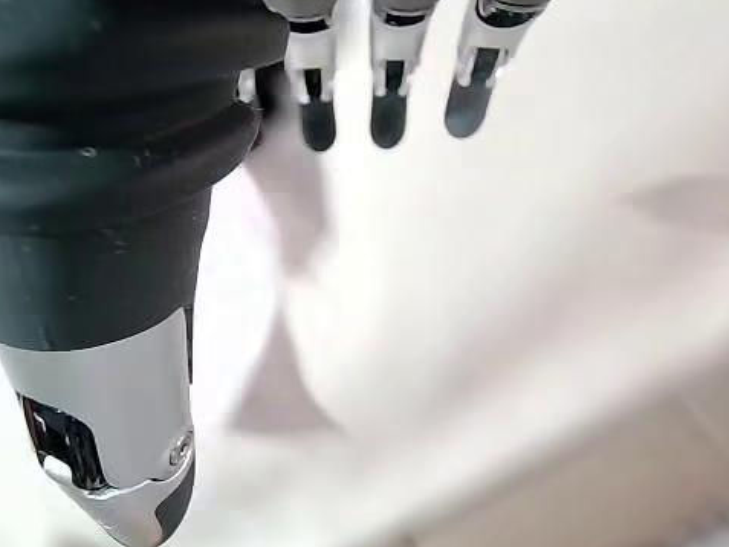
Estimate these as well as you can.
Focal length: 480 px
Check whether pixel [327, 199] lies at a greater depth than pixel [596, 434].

no

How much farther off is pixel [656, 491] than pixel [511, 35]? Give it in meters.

0.200

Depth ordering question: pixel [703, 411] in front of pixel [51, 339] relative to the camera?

no

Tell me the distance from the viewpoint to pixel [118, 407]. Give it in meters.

0.067

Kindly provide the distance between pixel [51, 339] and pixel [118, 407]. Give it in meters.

0.015

